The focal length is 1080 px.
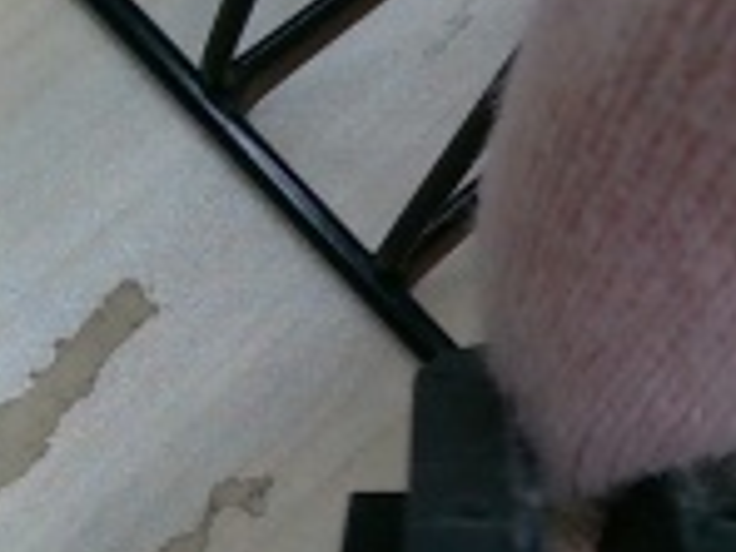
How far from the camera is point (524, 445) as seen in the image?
0.298 feet

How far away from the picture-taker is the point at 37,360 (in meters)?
0.133

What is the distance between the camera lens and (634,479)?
8.6cm

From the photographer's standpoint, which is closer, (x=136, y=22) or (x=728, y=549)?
(x=728, y=549)

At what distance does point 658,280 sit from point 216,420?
7.4 centimetres

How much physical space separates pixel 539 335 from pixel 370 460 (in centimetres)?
5.4

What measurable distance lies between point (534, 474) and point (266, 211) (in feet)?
0.204

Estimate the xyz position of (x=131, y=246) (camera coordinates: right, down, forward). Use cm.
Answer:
(-2.9, -0.3, 13.8)

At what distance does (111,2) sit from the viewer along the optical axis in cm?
14.5

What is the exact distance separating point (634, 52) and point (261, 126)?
8.5cm

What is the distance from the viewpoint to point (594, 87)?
0.067m

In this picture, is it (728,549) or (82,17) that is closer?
(728,549)

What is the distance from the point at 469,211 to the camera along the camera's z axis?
5.58 inches

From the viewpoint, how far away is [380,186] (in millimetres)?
142

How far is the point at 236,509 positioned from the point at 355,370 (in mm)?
22

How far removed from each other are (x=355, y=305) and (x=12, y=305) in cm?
4.1

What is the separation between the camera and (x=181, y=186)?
0.461 ft

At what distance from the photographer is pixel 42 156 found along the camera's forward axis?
5.55 inches

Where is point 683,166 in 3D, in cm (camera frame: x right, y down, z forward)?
(1.9, -0.7, 6.4)

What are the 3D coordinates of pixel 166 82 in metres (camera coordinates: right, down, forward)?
(-0.025, -0.024, 0.144)

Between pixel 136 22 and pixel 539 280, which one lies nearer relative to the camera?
pixel 539 280
